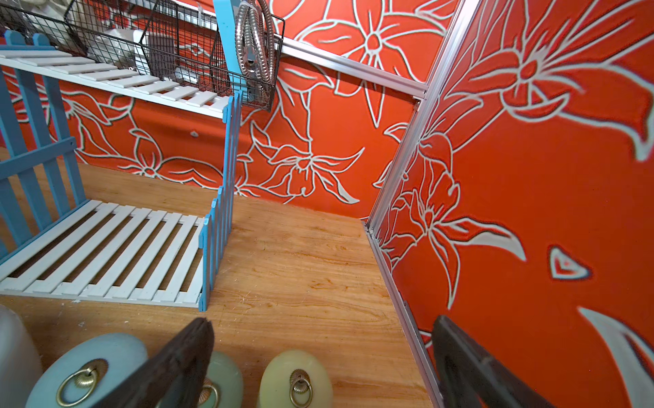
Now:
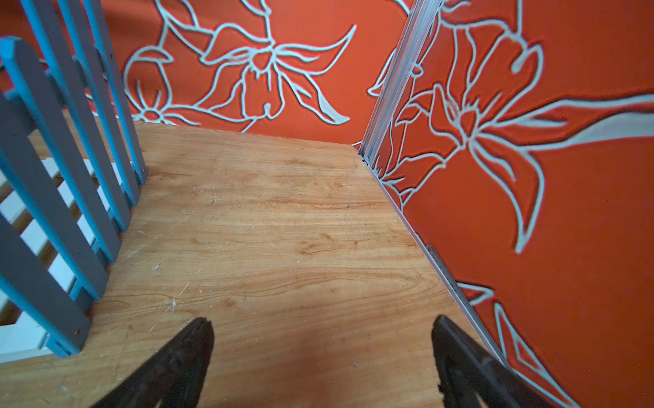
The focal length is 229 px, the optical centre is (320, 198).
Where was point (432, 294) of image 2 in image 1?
[389, 328]
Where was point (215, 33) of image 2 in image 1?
[279, 148]
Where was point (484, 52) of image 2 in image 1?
[437, 178]
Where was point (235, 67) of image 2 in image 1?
[287, 166]
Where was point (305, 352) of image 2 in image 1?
[304, 338]
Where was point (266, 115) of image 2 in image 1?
[302, 194]
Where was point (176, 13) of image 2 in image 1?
[260, 139]
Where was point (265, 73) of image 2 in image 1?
[304, 170]
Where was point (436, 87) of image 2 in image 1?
[414, 191]
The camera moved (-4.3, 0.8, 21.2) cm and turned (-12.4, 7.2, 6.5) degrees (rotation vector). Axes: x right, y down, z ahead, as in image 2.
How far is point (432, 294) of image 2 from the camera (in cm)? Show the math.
In image 1: (389, 328)
Lens distortion: small, but non-square pixels can throw off triangulation
Estimated depth ~ 28.4 cm
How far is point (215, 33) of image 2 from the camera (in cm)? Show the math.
In image 1: (279, 148)
Lens distortion: small, but non-square pixels can throw off triangulation
Estimated depth ~ 38.3 cm
